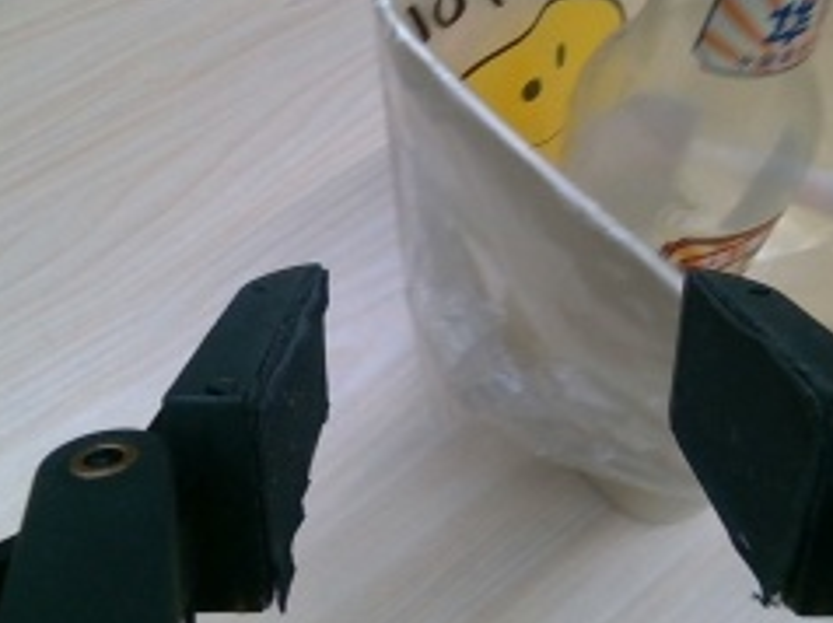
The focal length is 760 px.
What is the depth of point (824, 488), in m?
0.074
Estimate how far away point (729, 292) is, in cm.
9.6
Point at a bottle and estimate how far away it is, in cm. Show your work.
Position in the image: (691, 138)
Endpoints: (611, 40), (814, 76)
Apparent size = sqrt((814 - 611)^2 + (76 - 40)^2) = 206 px
Actual size: about 4.5 cm
Depth = focal length * actual size / apparent size = 760 * 4.5 / 206 = 16.6 cm
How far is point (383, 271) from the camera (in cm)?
31.6
